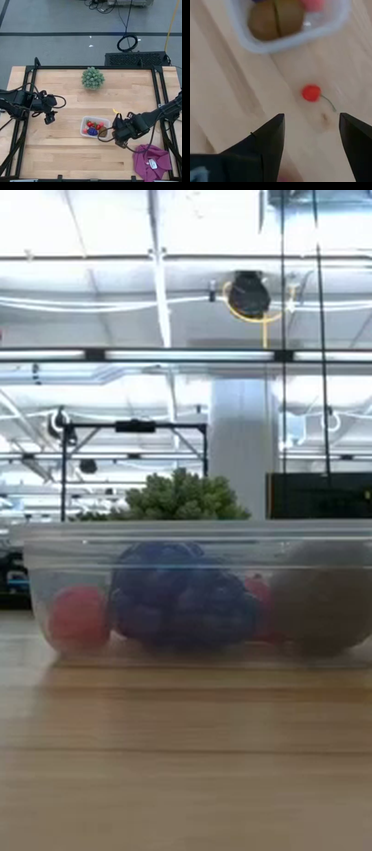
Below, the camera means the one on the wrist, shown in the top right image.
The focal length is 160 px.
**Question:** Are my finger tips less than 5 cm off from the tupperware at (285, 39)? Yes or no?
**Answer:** no

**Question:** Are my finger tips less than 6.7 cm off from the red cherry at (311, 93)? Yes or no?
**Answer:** no

